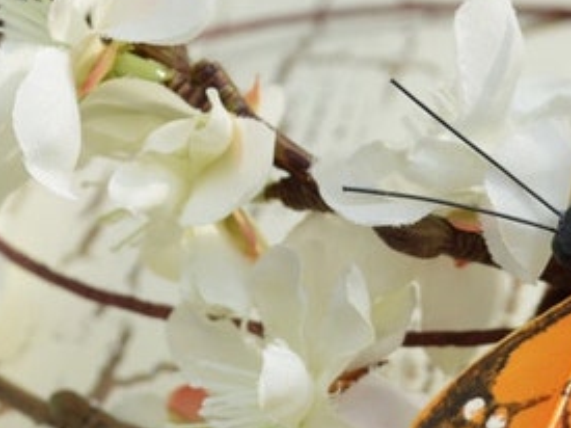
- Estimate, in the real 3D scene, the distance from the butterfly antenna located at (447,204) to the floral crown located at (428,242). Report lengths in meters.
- 0.010 m
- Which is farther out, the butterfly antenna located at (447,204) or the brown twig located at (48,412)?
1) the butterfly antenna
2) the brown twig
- 2
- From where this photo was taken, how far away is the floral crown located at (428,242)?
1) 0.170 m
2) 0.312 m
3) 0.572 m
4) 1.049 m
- 2
